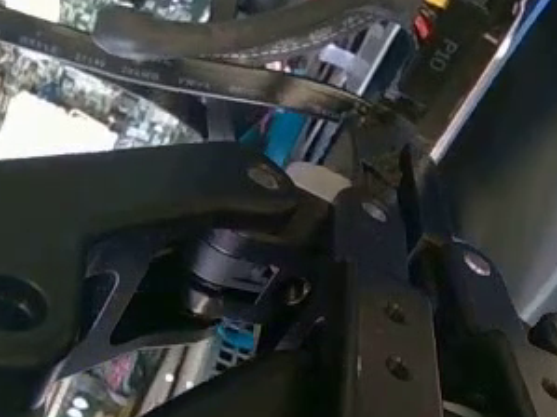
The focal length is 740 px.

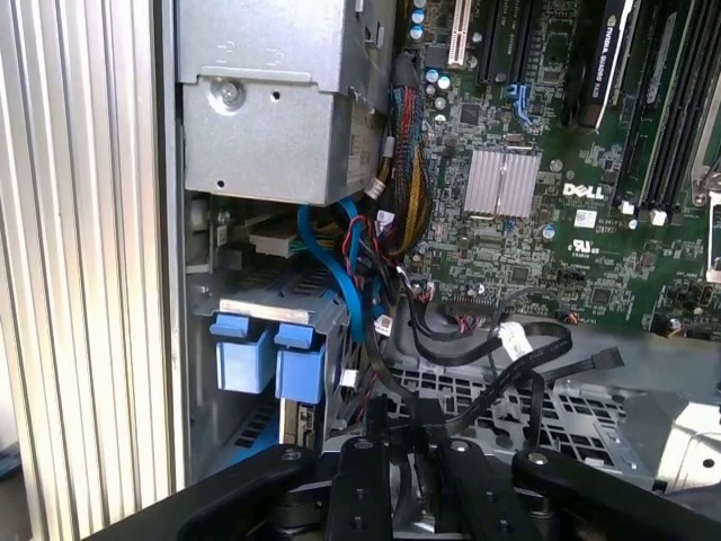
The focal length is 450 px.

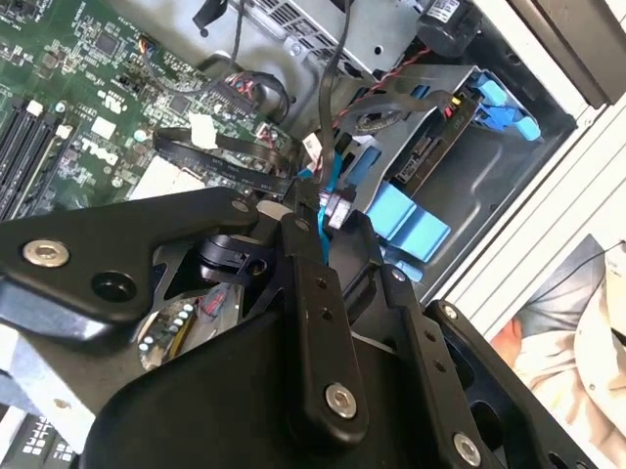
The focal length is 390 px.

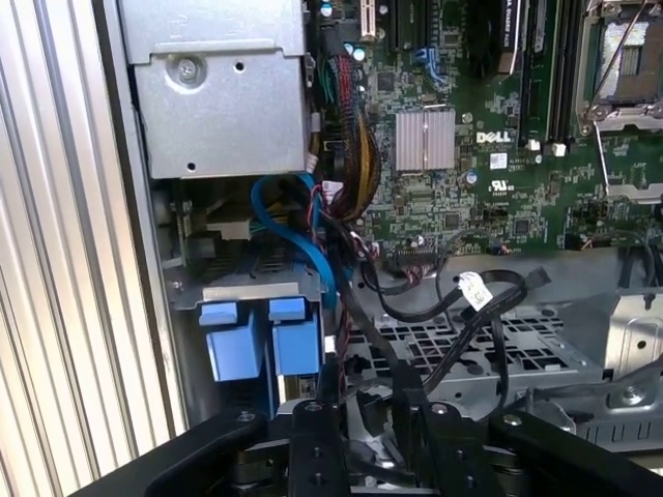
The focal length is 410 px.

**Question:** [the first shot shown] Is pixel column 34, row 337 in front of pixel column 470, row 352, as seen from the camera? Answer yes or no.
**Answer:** yes

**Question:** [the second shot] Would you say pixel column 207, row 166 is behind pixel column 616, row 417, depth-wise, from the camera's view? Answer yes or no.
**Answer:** no

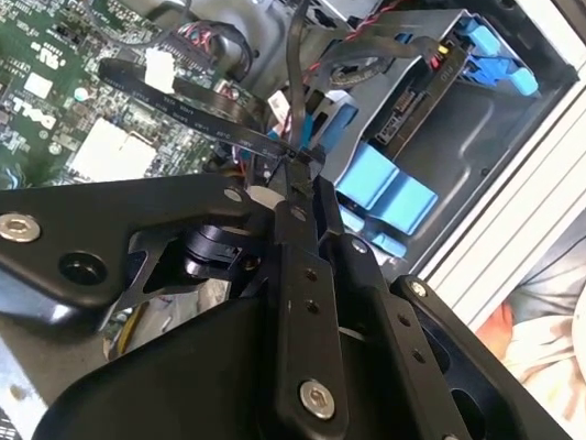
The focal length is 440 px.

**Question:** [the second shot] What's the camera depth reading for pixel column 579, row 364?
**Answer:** It's 32.7 cm away.

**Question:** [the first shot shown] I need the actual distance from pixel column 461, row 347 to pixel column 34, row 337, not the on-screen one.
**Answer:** It comes to 6.0 cm.

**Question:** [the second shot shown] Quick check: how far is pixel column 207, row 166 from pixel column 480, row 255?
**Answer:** I'd say 20.2 cm.

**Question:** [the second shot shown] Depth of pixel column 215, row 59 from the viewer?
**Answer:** The camera is 17.1 cm from pixel column 215, row 59.

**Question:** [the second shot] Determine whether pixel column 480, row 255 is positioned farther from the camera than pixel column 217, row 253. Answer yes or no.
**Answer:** yes

